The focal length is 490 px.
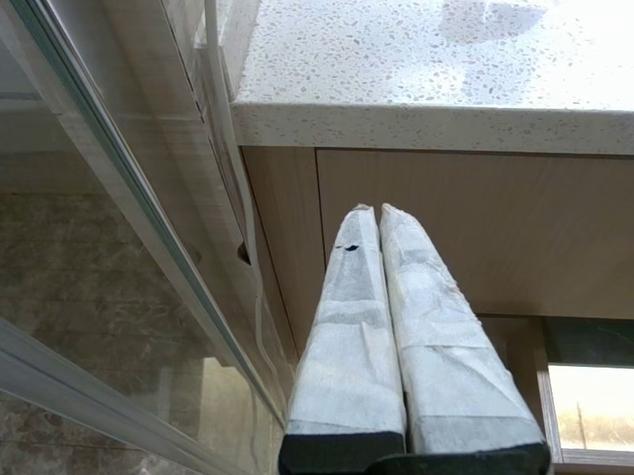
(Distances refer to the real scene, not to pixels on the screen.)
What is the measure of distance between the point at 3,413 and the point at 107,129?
978mm

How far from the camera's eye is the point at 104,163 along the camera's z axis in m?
0.265

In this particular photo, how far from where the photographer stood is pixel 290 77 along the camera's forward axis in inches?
12.32

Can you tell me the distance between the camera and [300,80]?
31.1 centimetres

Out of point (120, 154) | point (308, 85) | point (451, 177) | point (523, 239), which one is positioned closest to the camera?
point (120, 154)

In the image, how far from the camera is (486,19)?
0.338 metres

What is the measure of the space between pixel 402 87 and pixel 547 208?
19.7 centimetres

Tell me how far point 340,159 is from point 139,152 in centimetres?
15.6

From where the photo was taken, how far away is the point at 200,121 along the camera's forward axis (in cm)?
29.7

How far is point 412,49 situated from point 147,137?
0.177 metres

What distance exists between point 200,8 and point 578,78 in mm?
232

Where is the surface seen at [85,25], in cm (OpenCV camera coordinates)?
(-10.5, -9.6, 22.8)

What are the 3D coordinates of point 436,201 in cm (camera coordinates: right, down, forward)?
(10.3, -3.0, 42.0)

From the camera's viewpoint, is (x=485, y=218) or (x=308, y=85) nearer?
(x=308, y=85)

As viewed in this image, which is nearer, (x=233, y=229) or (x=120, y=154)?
(x=120, y=154)

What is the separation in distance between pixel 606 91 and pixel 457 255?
0.232 meters

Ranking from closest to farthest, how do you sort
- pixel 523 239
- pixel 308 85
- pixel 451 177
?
1. pixel 308 85
2. pixel 451 177
3. pixel 523 239

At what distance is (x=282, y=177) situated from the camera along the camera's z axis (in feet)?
1.339

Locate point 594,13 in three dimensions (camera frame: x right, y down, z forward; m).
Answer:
(0.195, -0.158, 0.339)

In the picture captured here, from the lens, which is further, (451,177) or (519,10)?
(451,177)

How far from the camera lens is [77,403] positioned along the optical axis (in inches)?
8.99

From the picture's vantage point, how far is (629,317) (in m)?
0.613

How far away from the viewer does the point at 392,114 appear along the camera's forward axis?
11.97 inches
